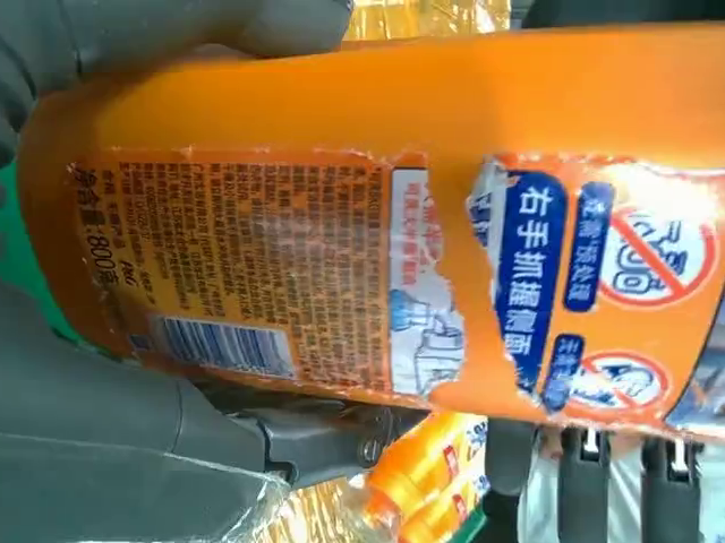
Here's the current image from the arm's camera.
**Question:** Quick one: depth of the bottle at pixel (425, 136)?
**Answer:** 8.7 centimetres.

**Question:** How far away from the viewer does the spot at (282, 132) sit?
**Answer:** 9.3 centimetres.

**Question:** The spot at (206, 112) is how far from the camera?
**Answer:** 9.7 centimetres.

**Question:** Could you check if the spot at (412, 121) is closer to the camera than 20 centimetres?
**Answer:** Yes.

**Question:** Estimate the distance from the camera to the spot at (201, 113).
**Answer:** 9.7 centimetres.

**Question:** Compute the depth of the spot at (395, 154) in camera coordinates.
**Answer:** 8.7 centimetres.

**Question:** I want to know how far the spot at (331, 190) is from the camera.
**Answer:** 9.1 centimetres.

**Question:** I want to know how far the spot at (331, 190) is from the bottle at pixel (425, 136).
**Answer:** 1.9 centimetres.

